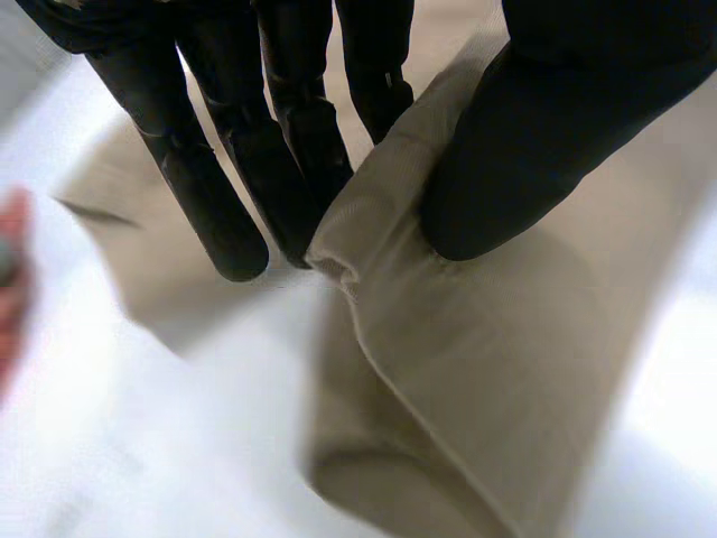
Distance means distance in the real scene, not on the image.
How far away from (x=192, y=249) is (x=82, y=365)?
110mm

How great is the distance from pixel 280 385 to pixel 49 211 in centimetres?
35.0

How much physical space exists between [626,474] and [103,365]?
0.30 meters

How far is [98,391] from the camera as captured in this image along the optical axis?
285mm

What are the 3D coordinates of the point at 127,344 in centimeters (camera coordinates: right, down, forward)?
(-15.7, 4.9, 29.6)

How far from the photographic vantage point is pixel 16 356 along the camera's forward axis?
0.33 metres

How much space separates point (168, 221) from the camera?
0.34 m

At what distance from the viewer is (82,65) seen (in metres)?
0.62

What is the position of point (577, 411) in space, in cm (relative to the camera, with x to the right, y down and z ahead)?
(9.1, 5.8, 18.3)

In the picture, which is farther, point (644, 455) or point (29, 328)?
point (29, 328)

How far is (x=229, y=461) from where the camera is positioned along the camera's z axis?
0.23 m

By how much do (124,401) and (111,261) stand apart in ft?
0.42

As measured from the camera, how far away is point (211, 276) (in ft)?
0.97

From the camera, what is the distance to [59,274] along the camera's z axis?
370 millimetres

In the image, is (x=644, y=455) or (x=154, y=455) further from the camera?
(x=154, y=455)

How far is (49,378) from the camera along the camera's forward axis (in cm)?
31.1

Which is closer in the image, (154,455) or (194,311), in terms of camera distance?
(154,455)

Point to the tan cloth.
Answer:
(449, 336)
